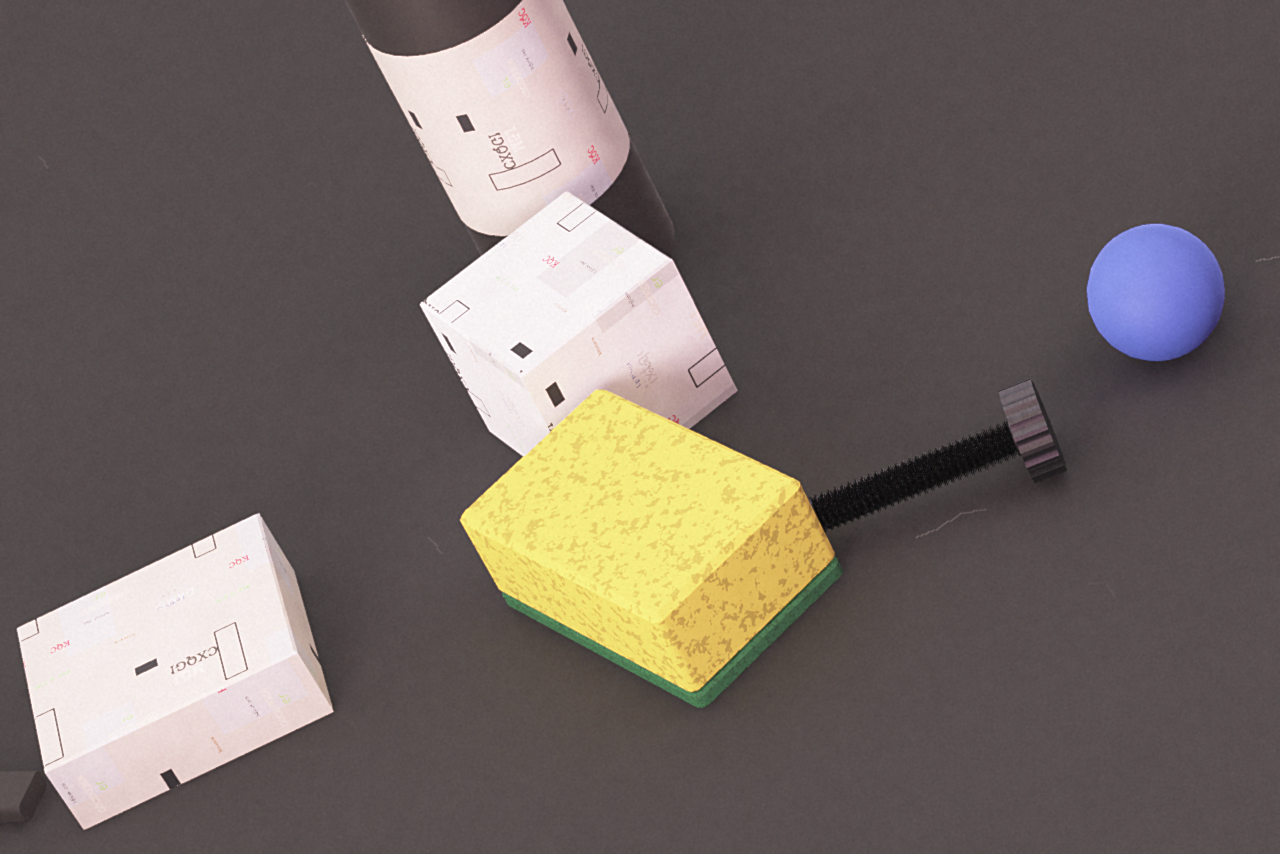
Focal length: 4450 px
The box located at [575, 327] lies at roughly 1.33 metres from the camera.
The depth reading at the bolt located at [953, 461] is 1.28 metres.
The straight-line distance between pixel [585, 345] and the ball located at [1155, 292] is 0.17 metres.
